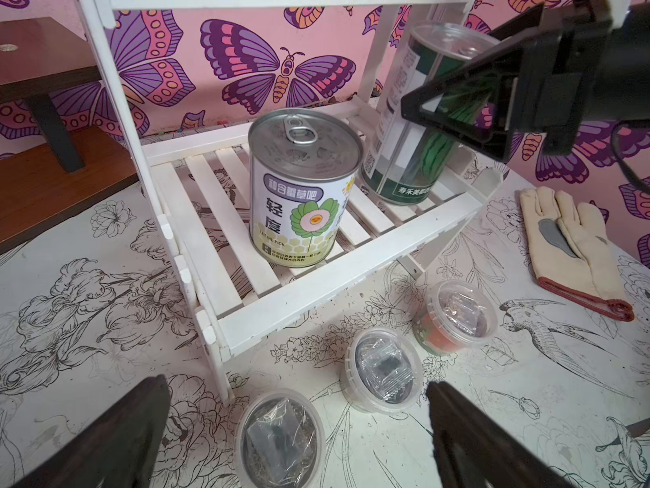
distance from the watermelon-labelled can seen at (405, 160) to the cream glove seen at (570, 241)	42.8cm.
the watermelon-labelled can seen at (405, 160) depth estimate	24.2cm.
distance from the spot at pixel (271, 143) to the white-green can seen at (302, 190)	3.8cm.
farther-by the cream glove seen at (570, 241) vs the spot at pixel (307, 445)	28.8cm.
